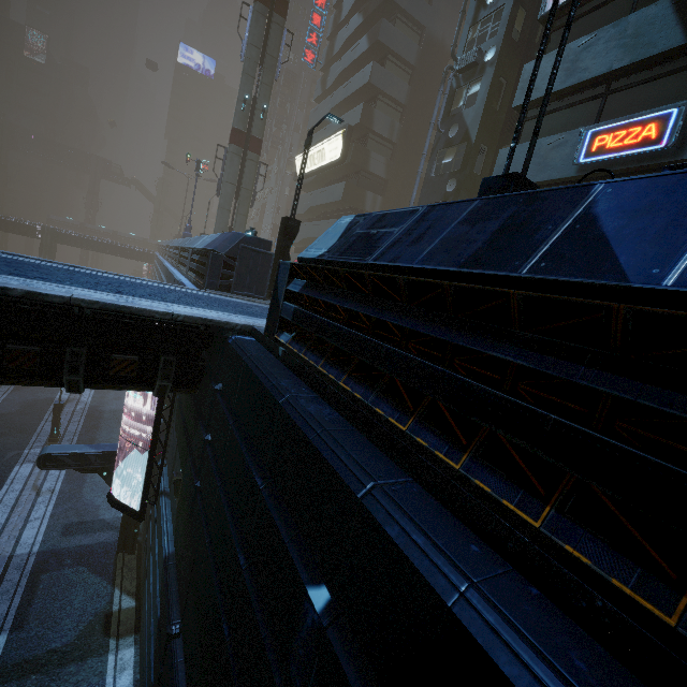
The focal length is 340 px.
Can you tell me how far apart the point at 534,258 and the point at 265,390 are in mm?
2820

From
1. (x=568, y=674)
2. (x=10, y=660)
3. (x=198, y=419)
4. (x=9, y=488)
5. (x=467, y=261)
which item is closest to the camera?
(x=568, y=674)

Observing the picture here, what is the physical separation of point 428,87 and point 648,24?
77.9 feet

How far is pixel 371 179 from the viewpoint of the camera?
29.3m

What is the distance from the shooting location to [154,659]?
7570 mm

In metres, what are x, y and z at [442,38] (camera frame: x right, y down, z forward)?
(8.32, -25.60, 28.80)

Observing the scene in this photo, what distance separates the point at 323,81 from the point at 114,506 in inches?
1564

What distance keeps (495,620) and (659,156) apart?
12241 millimetres

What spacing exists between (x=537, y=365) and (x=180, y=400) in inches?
378

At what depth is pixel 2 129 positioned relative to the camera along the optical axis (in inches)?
2867

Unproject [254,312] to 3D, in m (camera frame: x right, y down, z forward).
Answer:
(-2.01, -0.70, 7.80)

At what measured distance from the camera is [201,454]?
6172 mm

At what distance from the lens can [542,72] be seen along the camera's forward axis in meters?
12.0

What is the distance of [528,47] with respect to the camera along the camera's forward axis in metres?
16.1

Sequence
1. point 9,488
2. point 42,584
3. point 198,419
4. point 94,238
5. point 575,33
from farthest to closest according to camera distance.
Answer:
point 94,238 > point 9,488 > point 42,584 > point 575,33 > point 198,419

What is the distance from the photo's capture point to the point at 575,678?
1205 mm

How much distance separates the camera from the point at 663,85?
30.6 feet

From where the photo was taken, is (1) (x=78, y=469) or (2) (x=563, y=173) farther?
(1) (x=78, y=469)

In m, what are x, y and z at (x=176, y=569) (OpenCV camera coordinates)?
(-3.79, 5.14, 7.81)

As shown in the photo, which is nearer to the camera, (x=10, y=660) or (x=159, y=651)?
(x=159, y=651)

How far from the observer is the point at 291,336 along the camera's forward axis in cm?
459

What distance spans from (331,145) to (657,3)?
23547mm

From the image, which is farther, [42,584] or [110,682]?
[42,584]
